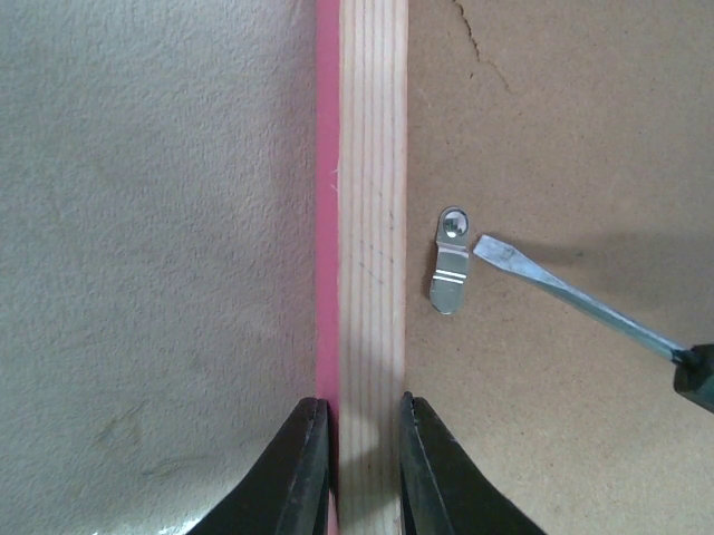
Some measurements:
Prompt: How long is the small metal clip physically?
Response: 2.4cm

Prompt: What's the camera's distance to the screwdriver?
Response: 8.4cm

